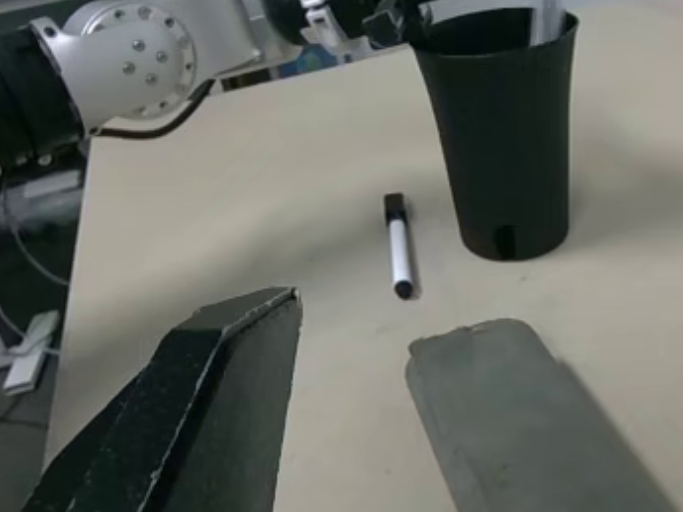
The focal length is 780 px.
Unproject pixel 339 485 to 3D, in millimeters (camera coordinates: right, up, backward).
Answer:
(0, -85, -293)

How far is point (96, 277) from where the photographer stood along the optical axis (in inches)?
18.52

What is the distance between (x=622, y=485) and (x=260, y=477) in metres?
0.183

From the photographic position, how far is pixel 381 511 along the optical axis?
0.279 metres

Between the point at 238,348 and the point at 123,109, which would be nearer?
the point at 238,348

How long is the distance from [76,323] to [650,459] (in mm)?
298

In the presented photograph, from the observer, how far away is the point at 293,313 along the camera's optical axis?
100 mm

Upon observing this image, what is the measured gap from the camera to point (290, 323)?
0.099m

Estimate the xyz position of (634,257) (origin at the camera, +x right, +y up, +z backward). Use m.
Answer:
(0.145, -0.001, -0.372)

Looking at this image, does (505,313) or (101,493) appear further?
(505,313)

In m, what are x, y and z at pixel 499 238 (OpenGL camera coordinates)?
(0.080, 0.009, -0.389)

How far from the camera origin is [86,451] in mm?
67

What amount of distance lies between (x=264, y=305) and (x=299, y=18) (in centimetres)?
31.7

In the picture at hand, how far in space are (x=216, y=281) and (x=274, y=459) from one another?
34.6 centimetres

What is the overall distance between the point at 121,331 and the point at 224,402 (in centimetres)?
35.3

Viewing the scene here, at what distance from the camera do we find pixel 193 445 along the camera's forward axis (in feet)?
0.220

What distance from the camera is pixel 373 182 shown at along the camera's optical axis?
50.4 cm

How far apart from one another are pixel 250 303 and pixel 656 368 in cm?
25.8

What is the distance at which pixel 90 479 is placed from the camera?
0.210 ft

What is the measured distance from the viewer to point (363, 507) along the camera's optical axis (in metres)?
0.282
